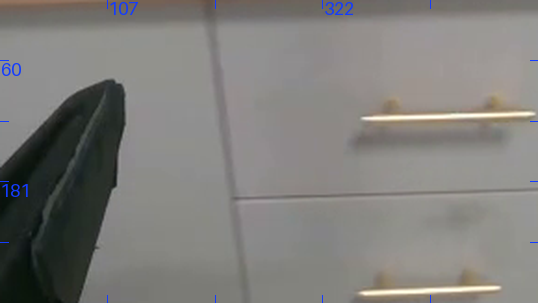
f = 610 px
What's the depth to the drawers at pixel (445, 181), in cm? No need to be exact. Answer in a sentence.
I'd say 58 centimetres.
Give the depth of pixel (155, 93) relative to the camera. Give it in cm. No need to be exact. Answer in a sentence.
It's about 53 centimetres away.
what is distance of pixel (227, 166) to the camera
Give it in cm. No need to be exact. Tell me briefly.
Estimated at 58 centimetres.
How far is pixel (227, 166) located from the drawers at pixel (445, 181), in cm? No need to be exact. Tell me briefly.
Close to 21 centimetres.
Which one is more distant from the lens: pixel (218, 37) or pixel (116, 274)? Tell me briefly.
Farther: pixel (116, 274)
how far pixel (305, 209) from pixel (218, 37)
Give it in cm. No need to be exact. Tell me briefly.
Estimated: 20 centimetres.
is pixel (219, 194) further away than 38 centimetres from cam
Yes
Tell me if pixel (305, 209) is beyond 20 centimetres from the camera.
Yes
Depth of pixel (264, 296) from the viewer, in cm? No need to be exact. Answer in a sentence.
The depth is 69 centimetres.
